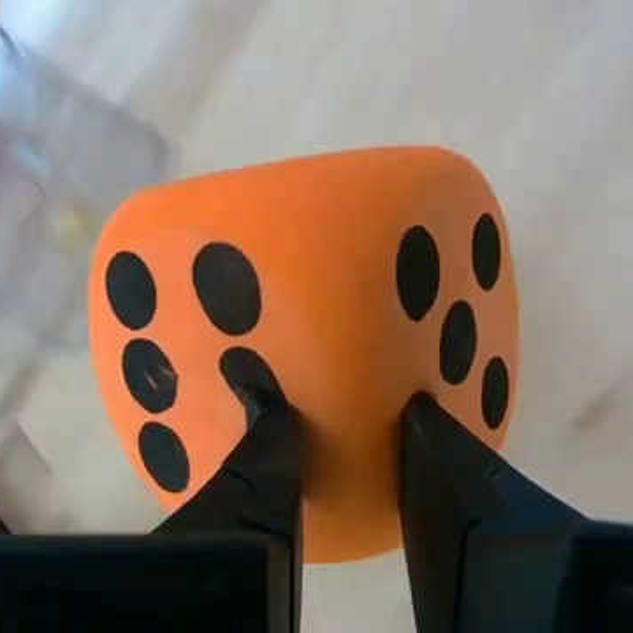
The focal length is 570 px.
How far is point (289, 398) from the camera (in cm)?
9.9
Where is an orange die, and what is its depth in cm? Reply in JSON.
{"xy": [303, 275], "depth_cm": 9.4}
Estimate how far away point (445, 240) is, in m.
0.11
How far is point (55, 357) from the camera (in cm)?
35.8
